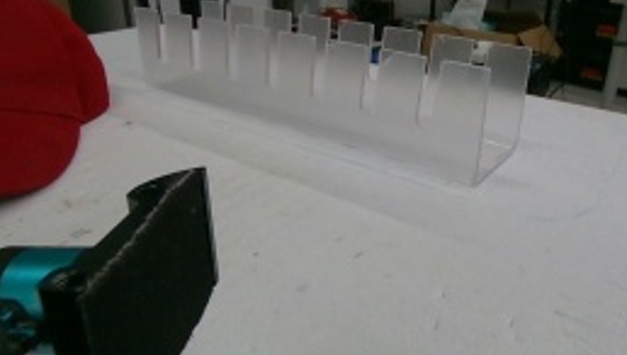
- Please determine how far apart the rack seen at (341, 91) and the surface at (586, 40) are.
- 2.72 meters
- If you measured from the camera, would the rack seen at (341, 91) or the surface at (375, 10) be closer?
- The rack seen at (341, 91)
- At what distance from the camera does the surface at (548, 132) appear?
- 0.36 meters
- Measure the surface at (81, 32) to the surface at (496, 168), straight line.
- 0.30 meters
- the depth at the surface at (586, 40)?
- 2.57 meters
- Looking at this photo, what's the depth of the surface at (496, 168)?
- 0.30 meters
- depth from camera for the surface at (494, 8)
- 3.08 meters
- What's the camera depth reading for the surface at (81, 32)?
- 0.38 meters
